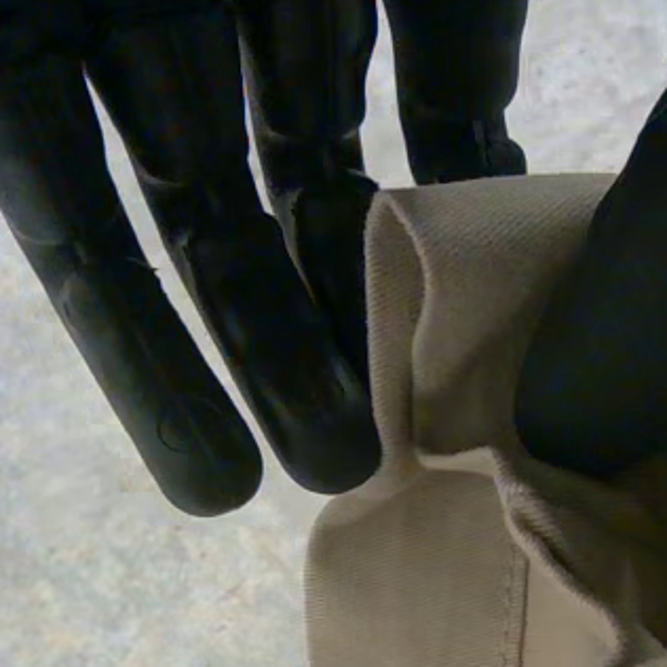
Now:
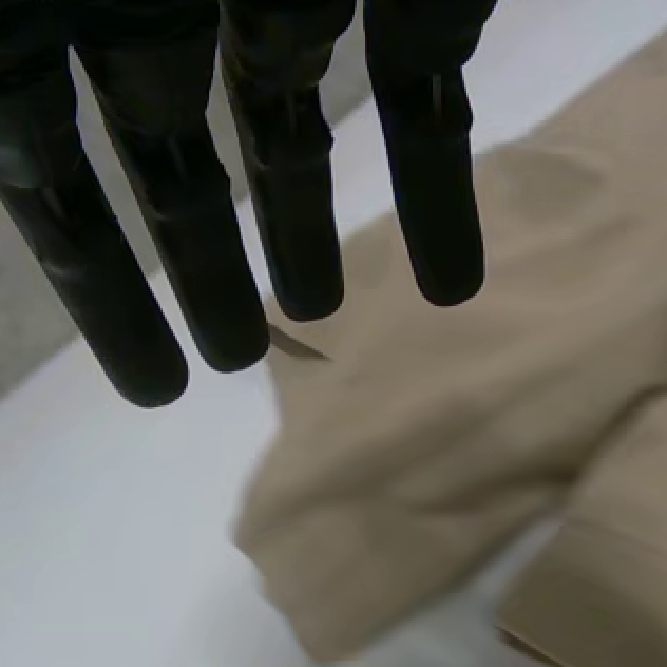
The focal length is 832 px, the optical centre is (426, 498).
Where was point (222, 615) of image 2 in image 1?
out of view
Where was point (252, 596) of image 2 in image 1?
out of view
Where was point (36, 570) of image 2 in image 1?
out of view
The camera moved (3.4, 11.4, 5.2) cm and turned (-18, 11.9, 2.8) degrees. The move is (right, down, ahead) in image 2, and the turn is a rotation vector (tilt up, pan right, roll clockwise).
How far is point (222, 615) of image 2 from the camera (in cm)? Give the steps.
In image 1: out of view, so can't triangulate
Depth by eye: about 29.8 cm
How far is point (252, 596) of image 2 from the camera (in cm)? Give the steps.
In image 1: out of view, so can't triangulate
Depth by eye: about 29.7 cm
